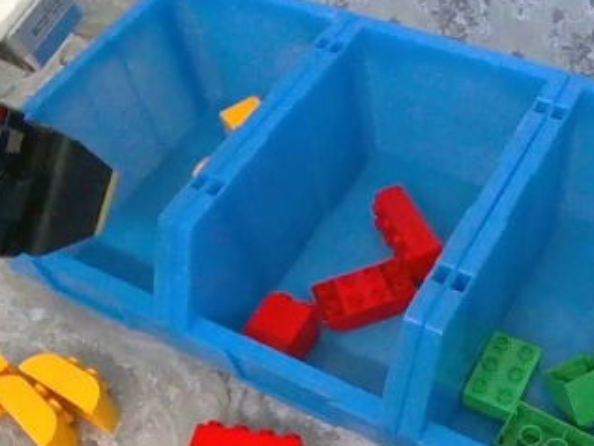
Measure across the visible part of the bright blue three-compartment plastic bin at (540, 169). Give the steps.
True size ≈ 24.7 cm
Opposite edges: (341, 425), (455, 44)
Apparent size = √((455 − 341)² + (425 − 44)²) = 398 px
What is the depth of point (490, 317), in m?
0.433
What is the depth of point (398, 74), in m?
0.490
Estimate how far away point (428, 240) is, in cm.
48.1
